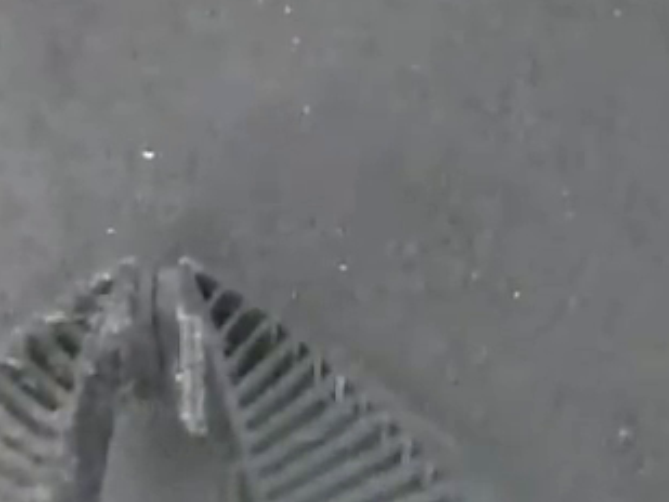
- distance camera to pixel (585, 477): 15.7 centimetres
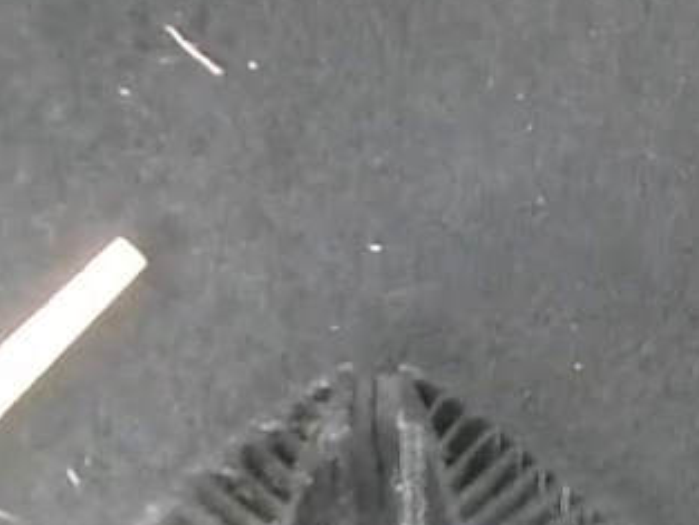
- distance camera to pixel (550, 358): 13.4 centimetres
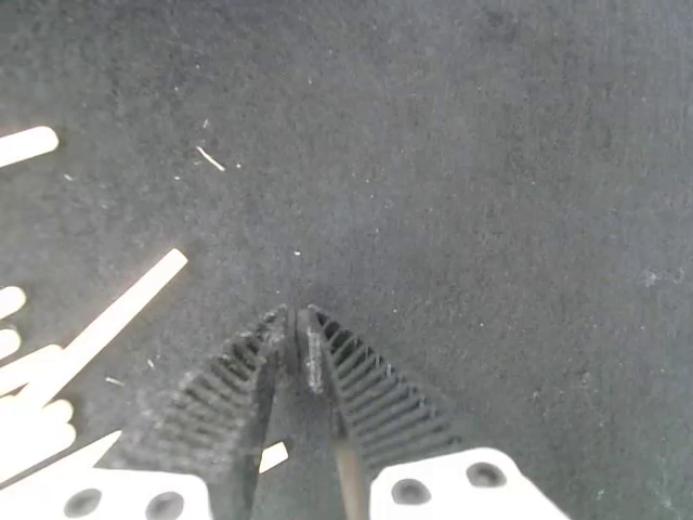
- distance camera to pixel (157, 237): 12.4 centimetres
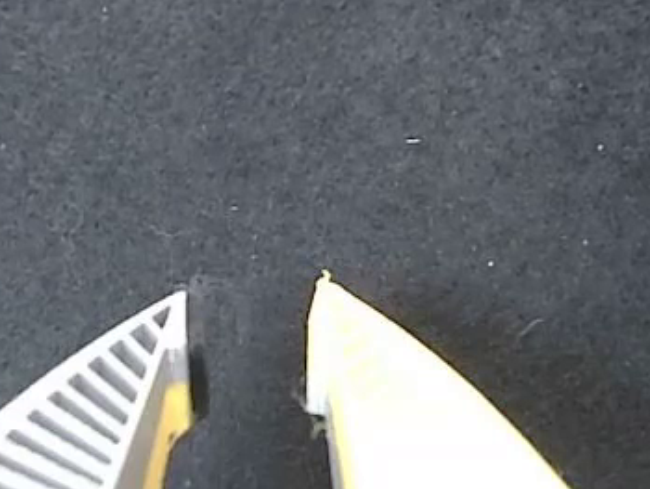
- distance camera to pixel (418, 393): 10.7 centimetres
